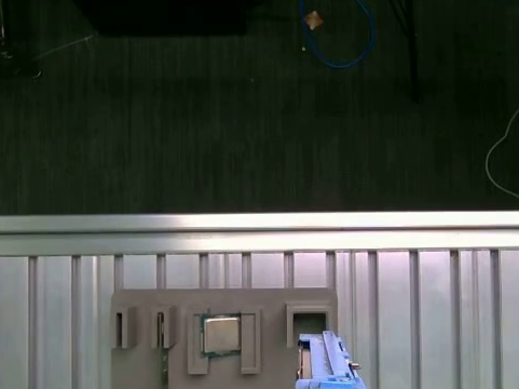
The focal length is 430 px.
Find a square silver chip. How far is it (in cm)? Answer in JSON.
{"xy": [221, 330], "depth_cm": 37.9}
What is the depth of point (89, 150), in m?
1.199
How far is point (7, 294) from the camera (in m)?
0.390
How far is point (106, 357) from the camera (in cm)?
39.2
